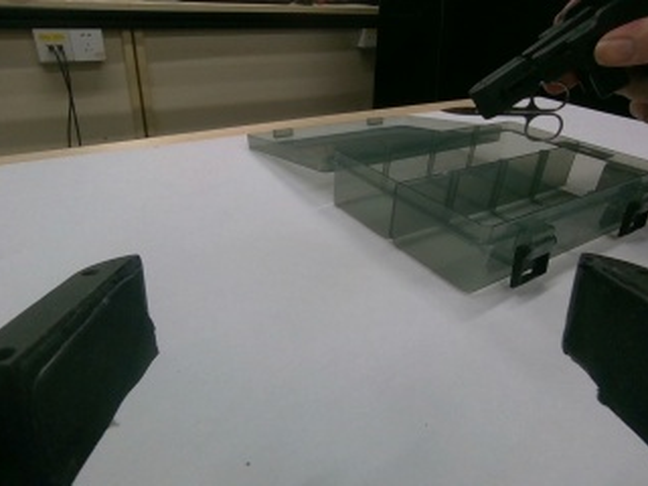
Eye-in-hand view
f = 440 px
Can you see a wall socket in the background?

Yes, at the upper left.

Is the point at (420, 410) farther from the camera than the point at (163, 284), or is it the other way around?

point at (163, 284)

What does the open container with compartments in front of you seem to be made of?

It seems to be made of see-through, grey-green tinted plastic.

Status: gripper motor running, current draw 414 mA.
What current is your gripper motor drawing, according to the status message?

The gripper motor is drawing 414 mA.

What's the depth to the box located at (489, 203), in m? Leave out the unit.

0.317

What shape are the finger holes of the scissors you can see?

They are rounded loops.

